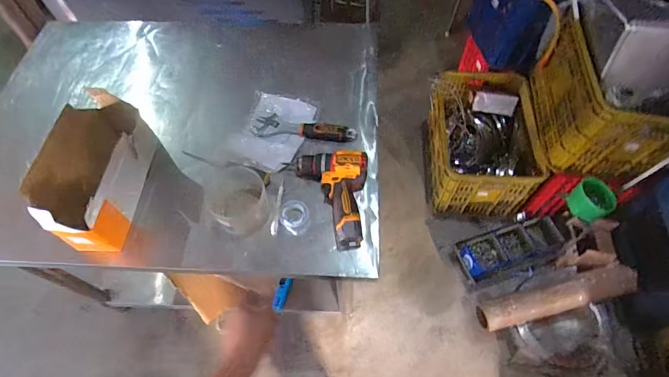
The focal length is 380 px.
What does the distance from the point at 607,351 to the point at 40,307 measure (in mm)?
1985

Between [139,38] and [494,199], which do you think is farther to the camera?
[494,199]

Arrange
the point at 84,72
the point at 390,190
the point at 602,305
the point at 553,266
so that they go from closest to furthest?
the point at 84,72, the point at 602,305, the point at 553,266, the point at 390,190

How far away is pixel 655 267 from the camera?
1.221 meters

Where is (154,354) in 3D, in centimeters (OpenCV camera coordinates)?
(-64.6, 59.6, 137.8)

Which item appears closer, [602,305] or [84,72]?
[84,72]

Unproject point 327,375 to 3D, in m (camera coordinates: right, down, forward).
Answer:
(-0.024, 0.640, 1.313)

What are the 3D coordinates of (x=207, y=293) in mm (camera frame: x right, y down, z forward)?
(-422, 350, 1272)

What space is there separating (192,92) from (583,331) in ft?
4.609

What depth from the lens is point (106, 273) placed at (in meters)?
1.301

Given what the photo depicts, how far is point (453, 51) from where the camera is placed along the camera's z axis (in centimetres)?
218.7

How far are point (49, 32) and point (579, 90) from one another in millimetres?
1602

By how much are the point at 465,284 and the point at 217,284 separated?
2.920 feet

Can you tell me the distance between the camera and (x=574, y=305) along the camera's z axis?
1.223m

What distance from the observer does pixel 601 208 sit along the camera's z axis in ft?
3.951

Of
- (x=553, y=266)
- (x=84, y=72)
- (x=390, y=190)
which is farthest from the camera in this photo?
(x=390, y=190)

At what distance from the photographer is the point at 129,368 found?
136.0 cm

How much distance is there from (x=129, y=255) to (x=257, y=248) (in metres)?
0.277

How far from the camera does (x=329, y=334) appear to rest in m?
1.367

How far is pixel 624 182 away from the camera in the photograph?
125.9 cm

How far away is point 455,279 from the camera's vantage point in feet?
4.780

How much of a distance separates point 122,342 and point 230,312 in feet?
1.412
